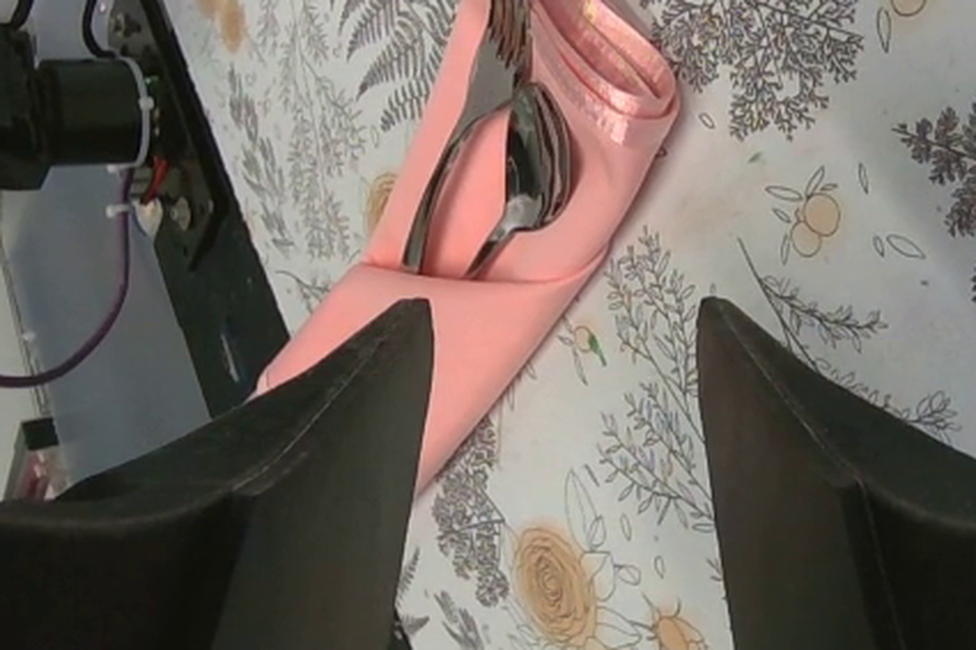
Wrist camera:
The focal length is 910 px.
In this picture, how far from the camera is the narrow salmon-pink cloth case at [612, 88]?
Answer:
23.4 cm.
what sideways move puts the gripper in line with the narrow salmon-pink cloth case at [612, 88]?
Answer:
1.2 cm right.
